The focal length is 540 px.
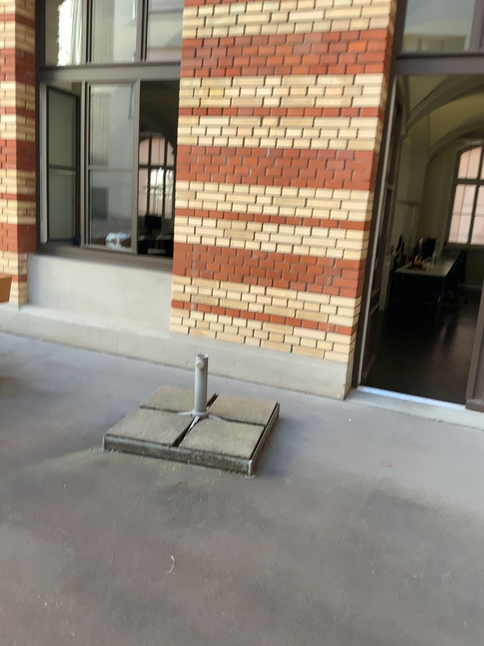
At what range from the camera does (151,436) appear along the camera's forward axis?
3.06 metres

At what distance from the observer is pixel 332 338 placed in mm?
4086

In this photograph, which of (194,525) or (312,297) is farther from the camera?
(312,297)

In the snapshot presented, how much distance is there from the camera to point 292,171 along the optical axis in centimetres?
399

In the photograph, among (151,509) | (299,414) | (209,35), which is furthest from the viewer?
(209,35)

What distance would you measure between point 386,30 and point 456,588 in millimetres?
3383

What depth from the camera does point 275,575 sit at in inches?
82.9

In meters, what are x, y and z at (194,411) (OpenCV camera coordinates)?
(-0.31, 0.57, 3.38)

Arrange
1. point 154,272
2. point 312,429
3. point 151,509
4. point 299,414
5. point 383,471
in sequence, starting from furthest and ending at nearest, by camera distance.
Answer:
point 154,272 > point 299,414 > point 312,429 > point 383,471 > point 151,509

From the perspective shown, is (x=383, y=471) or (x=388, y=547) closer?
(x=388, y=547)

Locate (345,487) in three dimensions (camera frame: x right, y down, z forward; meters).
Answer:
(0.53, 0.87, 2.81)

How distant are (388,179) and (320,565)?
291 centimetres

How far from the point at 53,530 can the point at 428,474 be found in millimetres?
1973

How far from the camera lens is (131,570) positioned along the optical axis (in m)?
2.08

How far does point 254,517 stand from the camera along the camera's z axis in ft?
8.14

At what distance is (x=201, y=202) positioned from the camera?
4.32 meters

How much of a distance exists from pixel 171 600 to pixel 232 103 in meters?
3.42

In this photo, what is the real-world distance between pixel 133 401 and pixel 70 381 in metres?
0.61

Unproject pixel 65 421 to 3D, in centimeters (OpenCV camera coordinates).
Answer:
(-111, 63, 337)

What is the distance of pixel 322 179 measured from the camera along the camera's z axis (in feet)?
12.9

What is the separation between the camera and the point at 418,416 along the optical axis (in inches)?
152

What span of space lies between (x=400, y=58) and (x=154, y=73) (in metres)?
2.07
